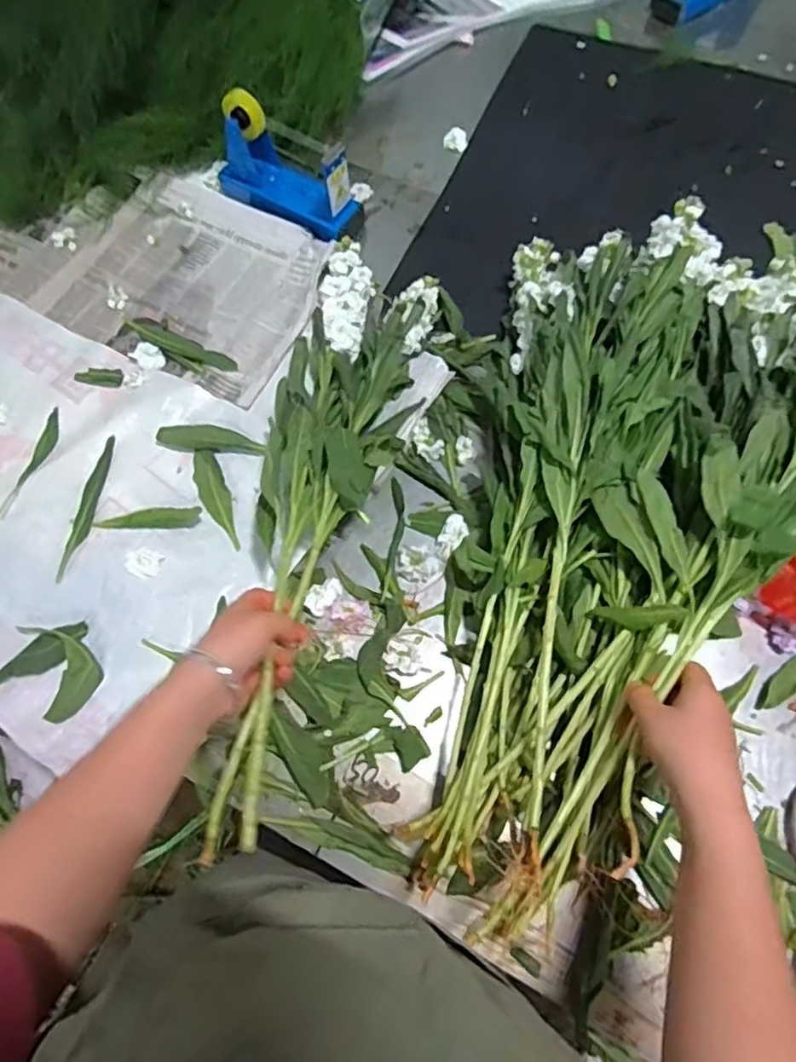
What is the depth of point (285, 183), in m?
0.794
